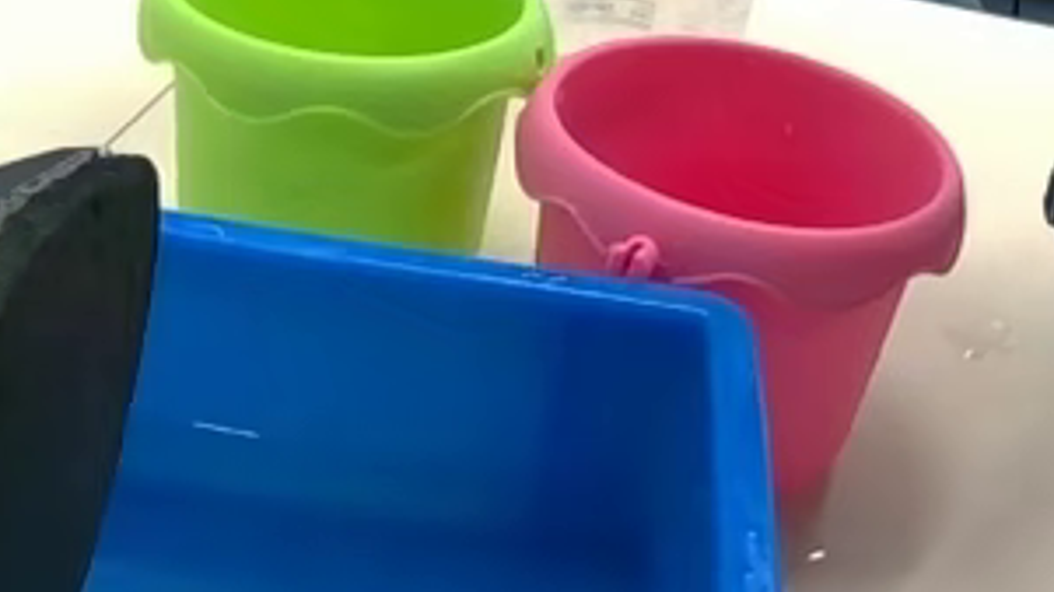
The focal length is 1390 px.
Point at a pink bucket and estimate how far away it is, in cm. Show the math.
Pixel: (761, 176)
Endpoints: (591, 50), (883, 338)
Apparent size = √((883 − 591)² + (338 − 50)²) = 410 px
True size ≈ 10.7 cm
Depth = focal length × true size / apparent size = 1390 × 10.7 / 410 = 36.3 cm
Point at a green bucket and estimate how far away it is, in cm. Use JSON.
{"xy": [404, 71], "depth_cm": 34.5}
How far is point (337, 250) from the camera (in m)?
0.290
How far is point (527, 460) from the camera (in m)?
0.300
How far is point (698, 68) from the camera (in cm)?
38.0
